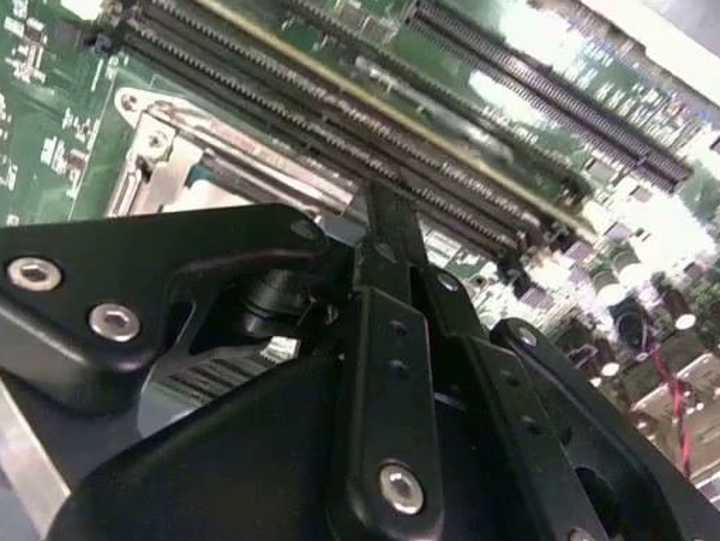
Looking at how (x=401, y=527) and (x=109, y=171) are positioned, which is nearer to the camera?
(x=401, y=527)

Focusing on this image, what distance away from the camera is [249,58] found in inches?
6.06

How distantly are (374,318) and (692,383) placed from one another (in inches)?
5.81

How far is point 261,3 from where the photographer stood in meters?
0.131

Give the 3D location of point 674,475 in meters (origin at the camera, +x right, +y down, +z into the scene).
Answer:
(0.054, 0.035, 0.098)

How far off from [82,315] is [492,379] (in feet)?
0.208

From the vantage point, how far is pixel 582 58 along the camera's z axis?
0.148 meters

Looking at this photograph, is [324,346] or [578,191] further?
[578,191]

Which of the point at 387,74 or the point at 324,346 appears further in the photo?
the point at 387,74

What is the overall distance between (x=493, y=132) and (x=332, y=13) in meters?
0.057

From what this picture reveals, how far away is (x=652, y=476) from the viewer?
95mm

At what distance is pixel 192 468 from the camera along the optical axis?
0.064 meters

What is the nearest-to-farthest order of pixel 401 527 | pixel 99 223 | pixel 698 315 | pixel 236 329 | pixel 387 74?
pixel 401 527 → pixel 99 223 → pixel 236 329 → pixel 387 74 → pixel 698 315

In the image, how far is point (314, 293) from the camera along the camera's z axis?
0.116 meters

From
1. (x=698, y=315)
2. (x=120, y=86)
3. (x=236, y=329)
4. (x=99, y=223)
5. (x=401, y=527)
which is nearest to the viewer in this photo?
(x=401, y=527)

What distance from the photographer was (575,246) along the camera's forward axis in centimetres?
16.0

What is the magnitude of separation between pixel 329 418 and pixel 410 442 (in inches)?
0.52

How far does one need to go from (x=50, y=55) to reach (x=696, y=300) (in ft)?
0.725

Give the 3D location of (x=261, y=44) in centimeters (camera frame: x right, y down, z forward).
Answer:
(-2.7, -6.3, 15.1)

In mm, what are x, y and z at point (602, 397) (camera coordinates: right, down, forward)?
(49, 26, 115)

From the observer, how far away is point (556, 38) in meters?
0.146

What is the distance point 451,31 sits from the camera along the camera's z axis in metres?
0.137
